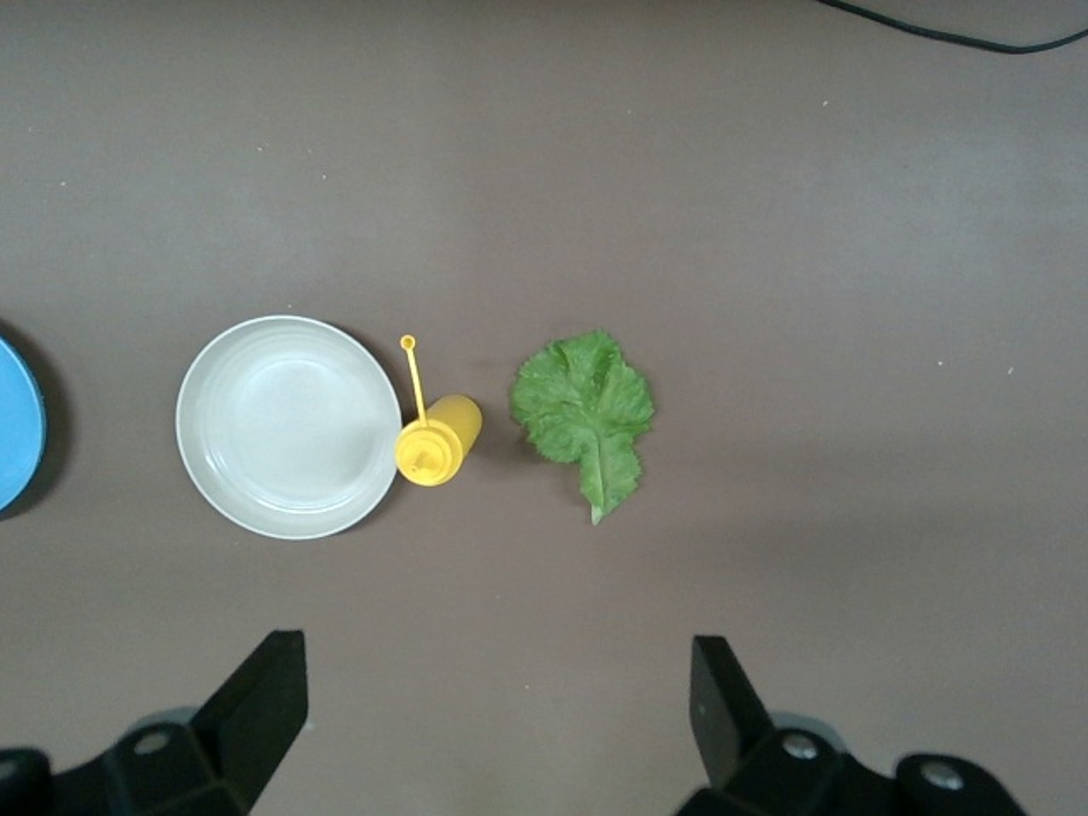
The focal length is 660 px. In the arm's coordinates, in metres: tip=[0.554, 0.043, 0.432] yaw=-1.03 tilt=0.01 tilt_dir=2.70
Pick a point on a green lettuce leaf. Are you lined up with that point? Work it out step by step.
Green lettuce leaf: at (583, 407)
Going straight down, the gripper lands at: (534, 421)
Gap right in the image: about 0.044 m
Gap up in the image: about 0.012 m
Image right, in the arm's axes = (cos(yaw), sin(yaw)) = (cos(-1.03), sin(-1.03)) = (0.515, -0.857)
Image up, in the arm's axes = (-sin(yaw), cos(yaw)) = (0.857, 0.515)
Move = gap right * image right + gap up * image up = 0.044 * (0.515, -0.857) + 0.012 * (0.857, 0.515) = (0.033, -0.032) m
New position = tip + move = (0.554, 0.043) + (0.033, -0.032) = (0.587, 0.011) m
Distance to move = sqrt(0.033^2 + (-0.032)^2) = 0.046 m
Lined up (within 0.02 m)? 0.046 >= 0.02, so no
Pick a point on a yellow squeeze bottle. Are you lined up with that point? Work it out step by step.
Yellow squeeze bottle: at (432, 442)
Going straight down, the gripper lands at: (534, 421)
Gap right in the image: about -0.066 m
Gap up in the image: about 0.006 m (as if seen from straight overhead; perspective puts the point's pixel below the landing spot)
Image right, in the arm's axes = (cos(yaw), sin(yaw)) = (cos(-1.03), sin(-1.03)) = (0.515, -0.857)
Image up, in the arm's axes = (-sin(yaw), cos(yaw)) = (0.857, 0.515)
Move = gap right * image right + gap up * image up = -0.066 * (0.515, -0.857) + 0.006 * (0.857, 0.515) = (-0.029, 0.060) m
New position = tip + move = (0.554, 0.043) + (-0.029, 0.060) = (0.525, 0.103) m
Distance to move = sqrt((-0.029)^2 + 0.060^2) = 0.067 m
Lined up (within 0.02 m)? 0.067 >= 0.02, so no
